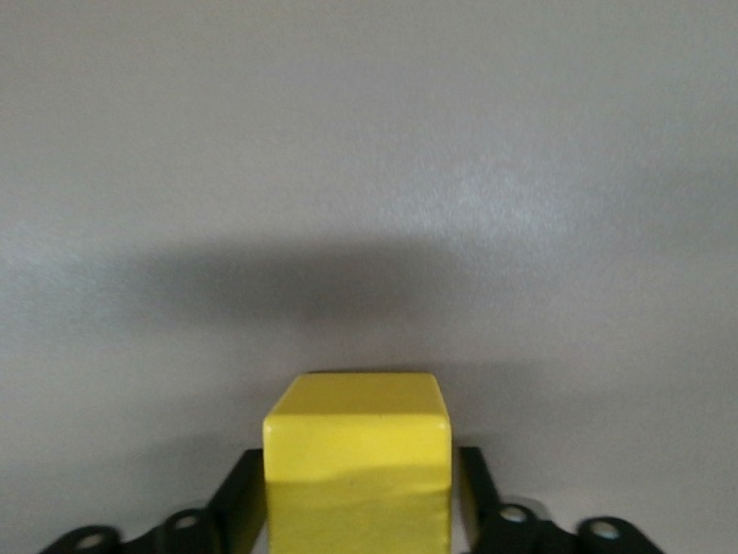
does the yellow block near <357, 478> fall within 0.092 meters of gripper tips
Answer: Yes.
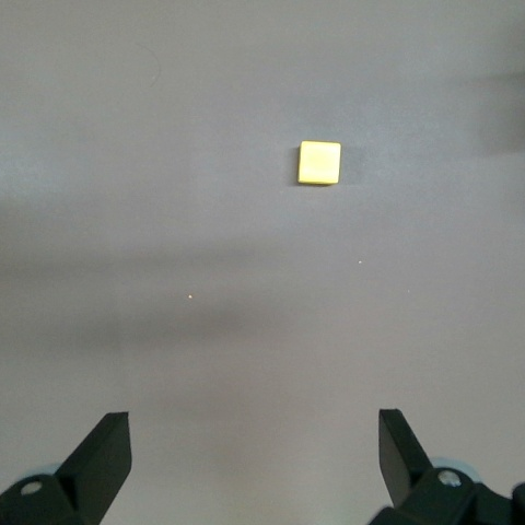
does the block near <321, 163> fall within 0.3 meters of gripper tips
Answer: No.
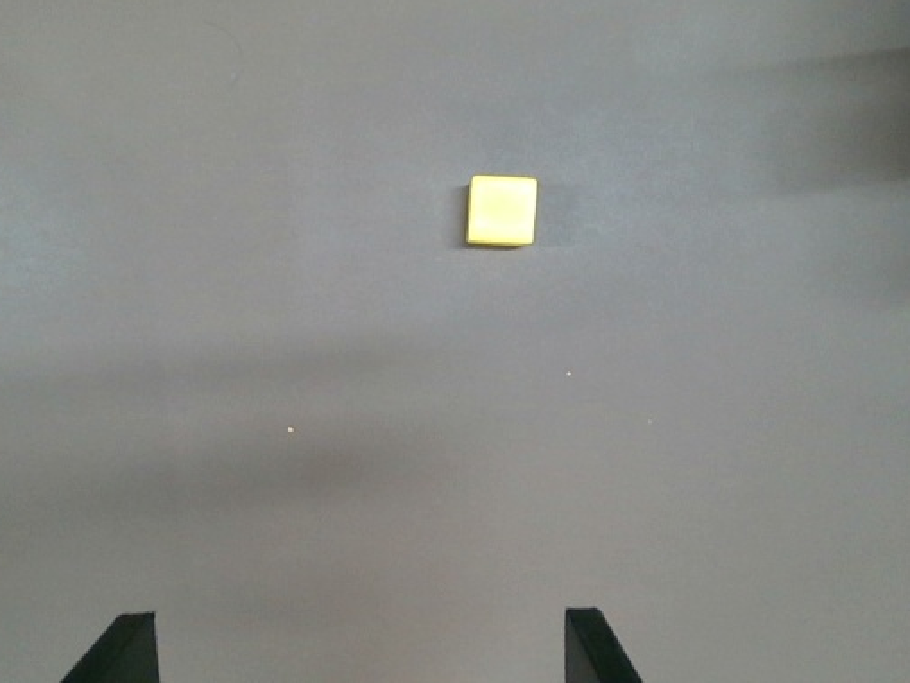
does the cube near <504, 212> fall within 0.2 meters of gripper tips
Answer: No.
